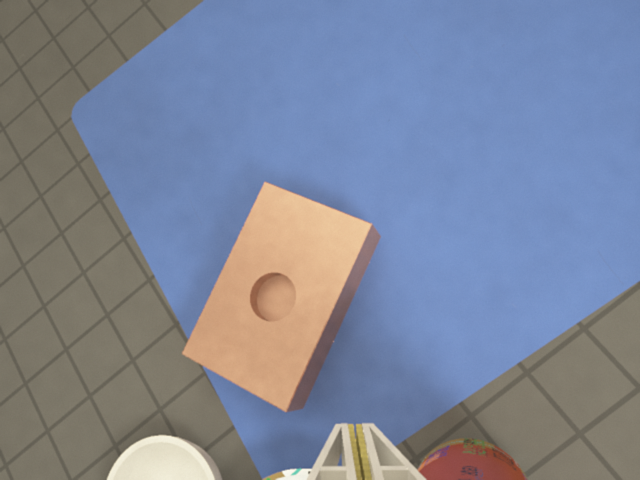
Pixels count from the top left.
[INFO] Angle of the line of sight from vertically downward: 21°
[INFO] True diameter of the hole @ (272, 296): 2.4cm
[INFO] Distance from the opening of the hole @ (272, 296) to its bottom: 0.9cm
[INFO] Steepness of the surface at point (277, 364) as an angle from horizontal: 0°
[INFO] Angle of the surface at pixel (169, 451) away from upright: 90°
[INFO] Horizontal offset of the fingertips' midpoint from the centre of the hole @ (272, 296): 8.0cm
